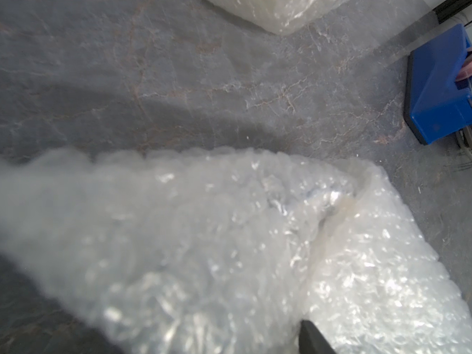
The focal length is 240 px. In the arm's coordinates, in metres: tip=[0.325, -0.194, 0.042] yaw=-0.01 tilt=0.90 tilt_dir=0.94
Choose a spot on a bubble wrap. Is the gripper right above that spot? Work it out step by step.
Bubble wrap: at (279, 4)
Spot straight below the gripper: (243, 327)
Offset right in the picture: about 0.013 m
Offset up in the picture: about 0.143 m
Picture right, in the arm's axes = (cos(yaw), sin(yaw)) = (cos(-0.01), sin(-0.01)) = (1.000, -0.010)
Picture up, in the arm's axes = (-sin(yaw), cos(yaw)) = (0.010, 1.000)
Move = offset right * picture right + offset up * picture up = 0.013 * (1.000, -0.010) + 0.143 * (0.010, 1.000) = (0.014, 0.143) m
Target = tip + move = (0.325, -0.194) + (0.014, 0.143) = (0.339, -0.051) m
Length of the move = sqrt(0.014^2 + 0.143^2) = 0.144 m
Lined up (within 0.02 m)? 0.144 >= 0.02, so no
